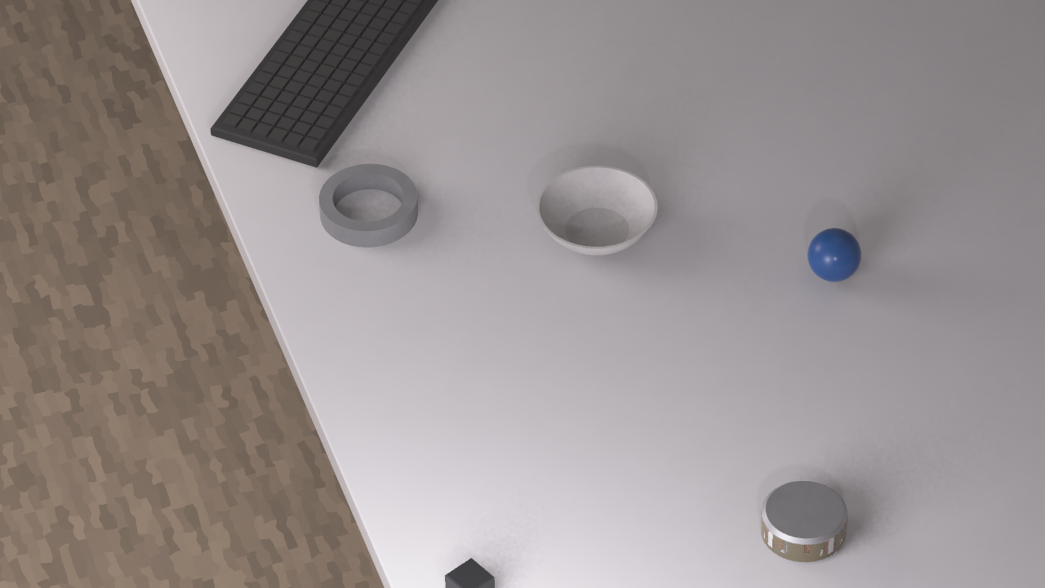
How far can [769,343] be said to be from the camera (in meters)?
4.295

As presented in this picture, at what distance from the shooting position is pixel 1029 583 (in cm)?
405.3

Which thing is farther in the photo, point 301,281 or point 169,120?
point 169,120

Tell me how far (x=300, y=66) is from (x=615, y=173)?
402mm

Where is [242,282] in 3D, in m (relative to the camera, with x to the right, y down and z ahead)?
(-0.373, -0.016, 5.509)

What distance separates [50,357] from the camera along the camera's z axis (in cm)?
541.4

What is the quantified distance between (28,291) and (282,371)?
0.376m

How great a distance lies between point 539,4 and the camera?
4686 millimetres

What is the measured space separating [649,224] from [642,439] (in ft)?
0.915

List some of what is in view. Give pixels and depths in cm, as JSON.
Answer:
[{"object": "ball", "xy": [834, 255], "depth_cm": 431.8}, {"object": "can", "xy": [803, 521], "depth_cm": 406.9}]

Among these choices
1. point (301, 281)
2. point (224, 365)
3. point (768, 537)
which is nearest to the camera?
point (768, 537)

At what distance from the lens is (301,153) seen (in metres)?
4.493

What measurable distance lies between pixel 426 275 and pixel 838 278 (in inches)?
17.07

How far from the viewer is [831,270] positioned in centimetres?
432.4

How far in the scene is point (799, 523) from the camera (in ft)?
13.344

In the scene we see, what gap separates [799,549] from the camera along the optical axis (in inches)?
159.77

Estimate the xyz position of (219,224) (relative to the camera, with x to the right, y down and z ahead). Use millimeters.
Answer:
(-410, -94, 5590)
